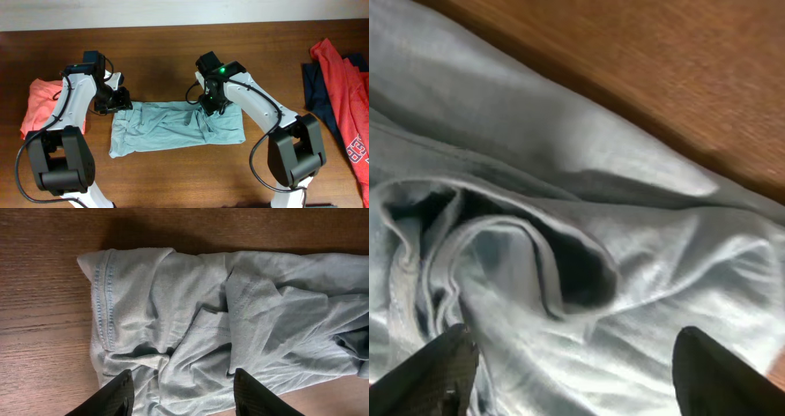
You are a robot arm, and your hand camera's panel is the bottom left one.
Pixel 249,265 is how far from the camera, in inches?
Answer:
6.2 in.
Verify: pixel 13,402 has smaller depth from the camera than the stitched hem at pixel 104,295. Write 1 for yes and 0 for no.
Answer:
0
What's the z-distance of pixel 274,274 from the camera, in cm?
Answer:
16.6 cm.
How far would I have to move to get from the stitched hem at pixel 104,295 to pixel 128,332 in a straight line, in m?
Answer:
0.033 m.
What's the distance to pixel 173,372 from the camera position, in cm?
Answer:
17.7 cm.
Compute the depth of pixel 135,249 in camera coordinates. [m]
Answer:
0.128 m.
